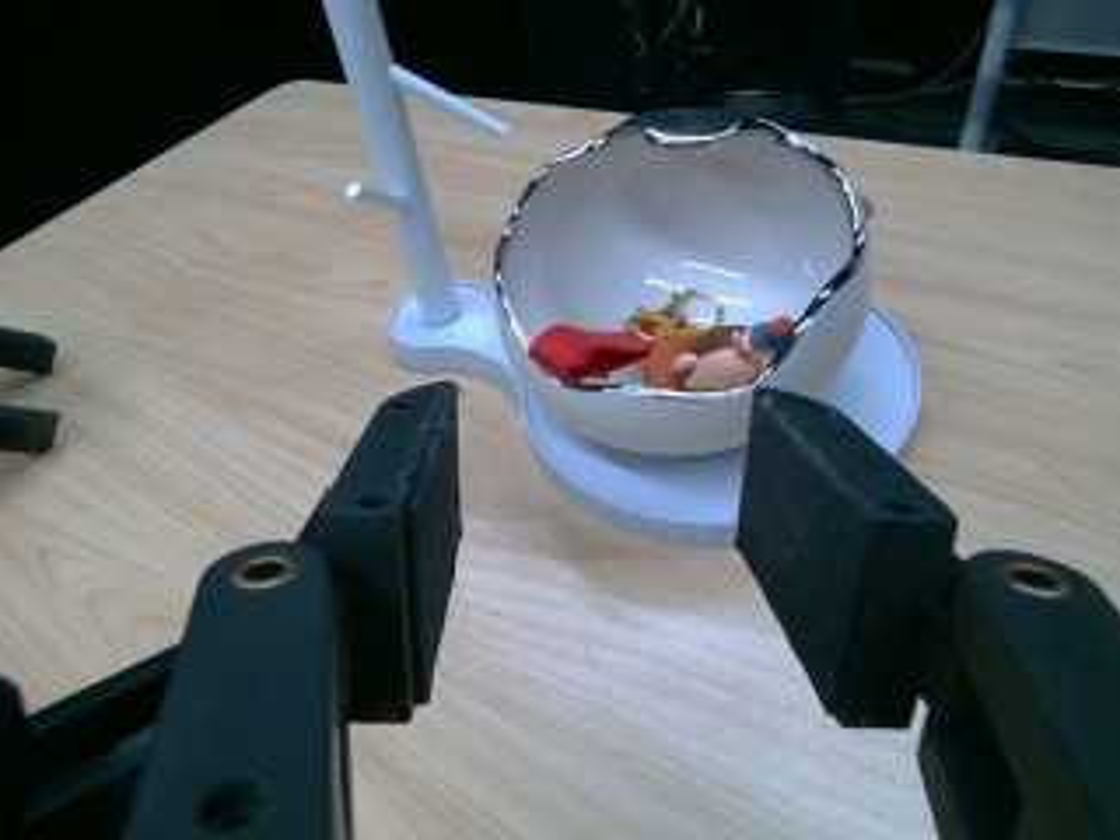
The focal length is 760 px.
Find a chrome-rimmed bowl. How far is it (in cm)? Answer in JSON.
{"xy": [694, 204], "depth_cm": 32.3}
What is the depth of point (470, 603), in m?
0.286
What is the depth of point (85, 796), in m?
0.061
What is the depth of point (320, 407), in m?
0.380
